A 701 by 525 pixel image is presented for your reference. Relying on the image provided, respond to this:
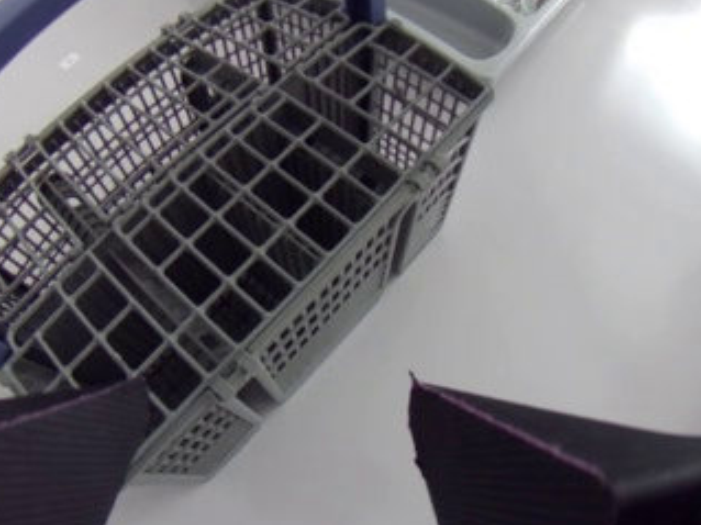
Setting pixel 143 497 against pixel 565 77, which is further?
pixel 565 77

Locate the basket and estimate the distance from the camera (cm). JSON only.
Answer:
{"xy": [236, 216], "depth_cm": 18.4}

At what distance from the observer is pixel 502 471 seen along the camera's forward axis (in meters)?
0.07

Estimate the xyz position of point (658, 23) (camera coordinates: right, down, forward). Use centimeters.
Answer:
(34.0, -25.5, 41.9)

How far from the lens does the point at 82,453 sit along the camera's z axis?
6.9cm

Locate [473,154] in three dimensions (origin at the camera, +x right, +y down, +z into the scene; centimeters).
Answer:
(8.6, -7.4, 33.3)

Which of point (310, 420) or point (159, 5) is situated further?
point (159, 5)

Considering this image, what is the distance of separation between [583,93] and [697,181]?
0.12 meters

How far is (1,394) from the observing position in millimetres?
256

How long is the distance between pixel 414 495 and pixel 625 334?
16.4 centimetres

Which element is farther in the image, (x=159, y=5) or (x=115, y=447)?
(x=159, y=5)

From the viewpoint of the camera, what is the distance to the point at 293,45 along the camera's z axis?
0.698ft

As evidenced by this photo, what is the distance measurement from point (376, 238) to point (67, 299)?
0.401 feet

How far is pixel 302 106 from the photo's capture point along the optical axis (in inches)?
7.74

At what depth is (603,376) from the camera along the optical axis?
0.886ft

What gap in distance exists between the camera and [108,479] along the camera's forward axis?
7.8cm

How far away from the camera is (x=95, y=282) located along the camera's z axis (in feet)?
0.53

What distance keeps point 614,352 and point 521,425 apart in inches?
10.03
